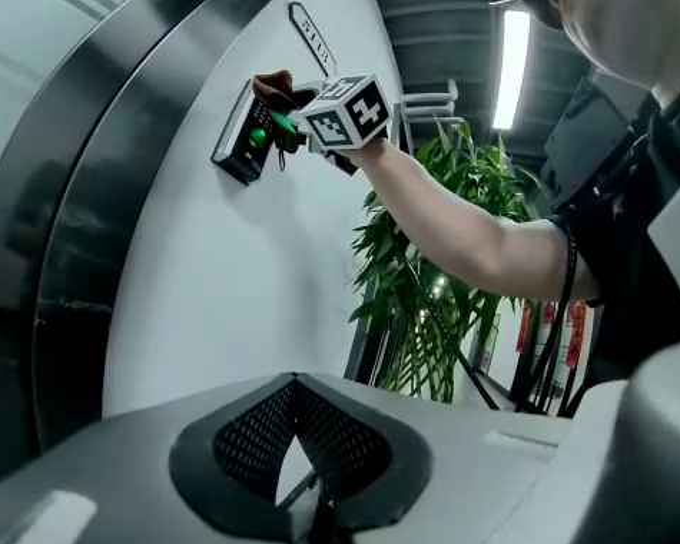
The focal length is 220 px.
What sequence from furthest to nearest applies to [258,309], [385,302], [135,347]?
[385,302] → [258,309] → [135,347]

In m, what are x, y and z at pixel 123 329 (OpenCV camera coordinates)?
(-0.267, 0.076, 0.184)

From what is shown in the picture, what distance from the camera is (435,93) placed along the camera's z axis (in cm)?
162.1

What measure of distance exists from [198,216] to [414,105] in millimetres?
2399

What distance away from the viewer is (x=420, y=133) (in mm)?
2155

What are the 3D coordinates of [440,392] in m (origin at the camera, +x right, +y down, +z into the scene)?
(0.380, 0.436, 0.725)

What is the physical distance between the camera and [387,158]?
0.29 meters

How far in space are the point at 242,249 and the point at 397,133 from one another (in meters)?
1.49

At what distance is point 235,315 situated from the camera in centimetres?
36.2

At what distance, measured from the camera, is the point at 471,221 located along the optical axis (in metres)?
0.30

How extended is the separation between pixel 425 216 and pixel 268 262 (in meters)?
0.30

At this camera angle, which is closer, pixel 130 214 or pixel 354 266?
pixel 130 214

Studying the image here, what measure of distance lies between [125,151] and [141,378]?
0.30 m

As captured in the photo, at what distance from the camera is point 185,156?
234 mm

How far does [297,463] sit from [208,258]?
0.87 metres

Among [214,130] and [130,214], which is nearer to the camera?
[130,214]

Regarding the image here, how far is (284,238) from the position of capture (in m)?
0.47

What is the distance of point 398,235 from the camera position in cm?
65.1

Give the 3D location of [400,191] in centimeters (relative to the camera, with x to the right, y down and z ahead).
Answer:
(8.9, -11.6, 30.6)

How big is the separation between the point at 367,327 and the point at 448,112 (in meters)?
2.01

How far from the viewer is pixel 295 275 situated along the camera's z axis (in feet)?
1.72

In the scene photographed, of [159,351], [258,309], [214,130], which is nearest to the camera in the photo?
[159,351]

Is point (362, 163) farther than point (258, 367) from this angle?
No
